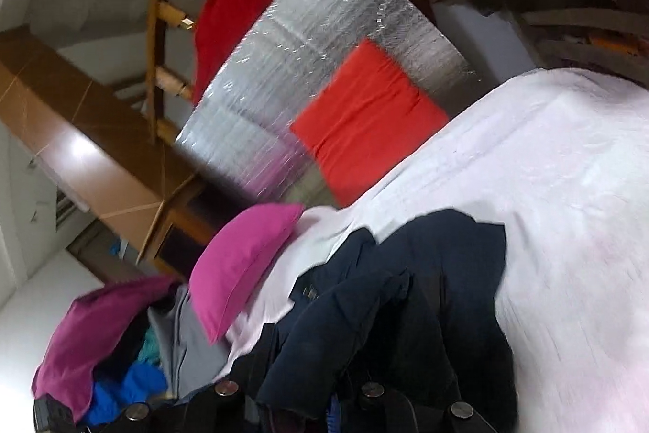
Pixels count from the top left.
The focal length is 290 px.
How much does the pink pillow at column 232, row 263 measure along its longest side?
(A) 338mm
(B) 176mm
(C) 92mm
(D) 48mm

(A)

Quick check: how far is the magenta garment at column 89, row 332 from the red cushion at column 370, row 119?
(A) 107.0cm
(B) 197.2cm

(A)

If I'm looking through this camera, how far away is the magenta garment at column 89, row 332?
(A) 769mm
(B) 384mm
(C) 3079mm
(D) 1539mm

(A)

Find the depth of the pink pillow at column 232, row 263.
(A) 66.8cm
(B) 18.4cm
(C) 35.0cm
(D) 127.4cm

(A)

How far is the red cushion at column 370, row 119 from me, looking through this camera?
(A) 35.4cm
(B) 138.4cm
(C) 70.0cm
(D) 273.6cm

(C)

